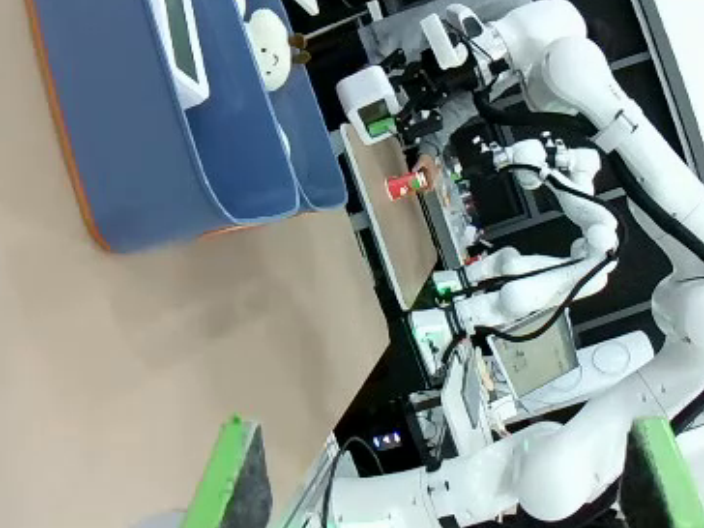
What distance is there between the spot at pixel x=196, y=432 and the spot at pixel x=563, y=86? Reply in plain English. The 3D distance between the spot at pixel x=196, y=432 and the spot at pixel x=563, y=86 comes to 670 mm.
Tell me the distance from the viewpoint to the spot at pixel x=563, y=86. Reply in plain English. The spot at pixel x=563, y=86 appears at a camera distance of 893 mm.
At what distance from the camera does the spot at pixel x=180, y=426 appear? Reply in plain English. The spot at pixel x=180, y=426 lies at roughly 479 mm from the camera.
Where along the depth axis is the spot at pixel x=47, y=389, counting from the camera? Reply in plain English. The range from the camera to the spot at pixel x=47, y=389 is 359 mm.
Guess how far the spot at pixel x=205, y=258 is from the lens. Reply in plain English. The spot at pixel x=205, y=258 lies at roughly 610 mm from the camera.
Estimate the distance between the camera and the spot at pixel x=209, y=4. Reply in plain English. The range from the camera to the spot at pixel x=209, y=4 is 600 mm.
The spot at pixel x=196, y=432 vs the spot at pixel x=459, y=467, which is nearer the lens? Reply in plain English. Depth-wise, of the spot at pixel x=196, y=432 and the spot at pixel x=459, y=467, the nearer is the spot at pixel x=196, y=432.
